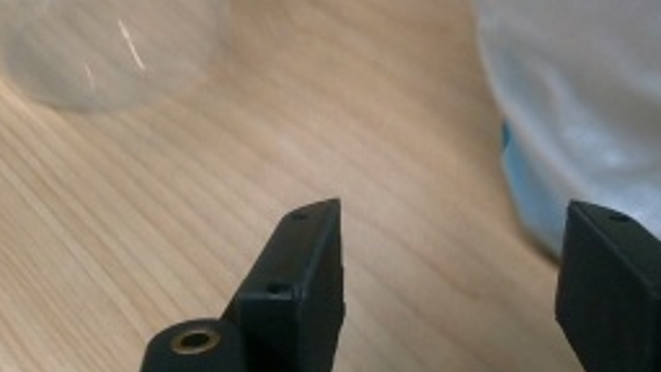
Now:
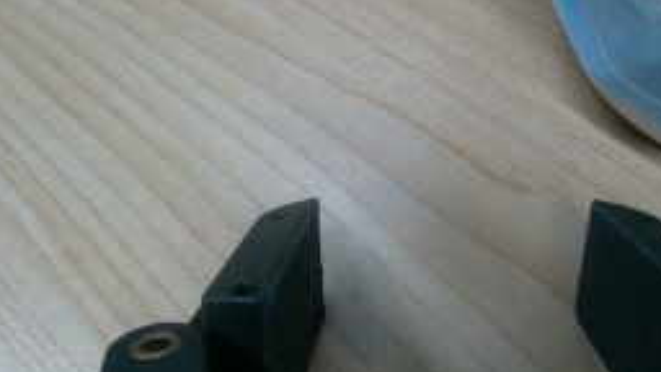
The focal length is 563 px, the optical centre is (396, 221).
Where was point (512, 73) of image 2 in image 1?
[473, 207]
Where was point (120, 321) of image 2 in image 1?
out of view
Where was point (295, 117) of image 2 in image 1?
hidden
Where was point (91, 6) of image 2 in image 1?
[162, 134]
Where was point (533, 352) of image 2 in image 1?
out of view
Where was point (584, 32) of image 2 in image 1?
[520, 195]
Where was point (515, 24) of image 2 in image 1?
[477, 167]
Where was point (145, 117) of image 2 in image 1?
[206, 228]
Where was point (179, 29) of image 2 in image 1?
[230, 158]
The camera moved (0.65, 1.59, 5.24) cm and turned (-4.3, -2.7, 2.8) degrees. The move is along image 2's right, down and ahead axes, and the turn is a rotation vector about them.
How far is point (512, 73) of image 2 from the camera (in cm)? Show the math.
Match in image 1: (473, 207)
Lens distortion: small
With the camera's turn undone = (473, 207) rotated by (4.3, 2.7, -2.8) degrees = (499, 160)
Parallax in y = 160 - 73 = 87 px
Pixels from centre = 160 - 221 = -61 px
Depth = (focal length * move down - pixels from centre * move ahead) / parallax = (563 * 1.59 - (-61) * 5.24) / 87 = (895.17 - (-319.64)) / 87 = 1214.81 / 87 = 14.0 cm
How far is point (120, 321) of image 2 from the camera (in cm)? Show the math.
Match in image 1: out of view, so can't triangulate
Depth ~ 10.7 cm
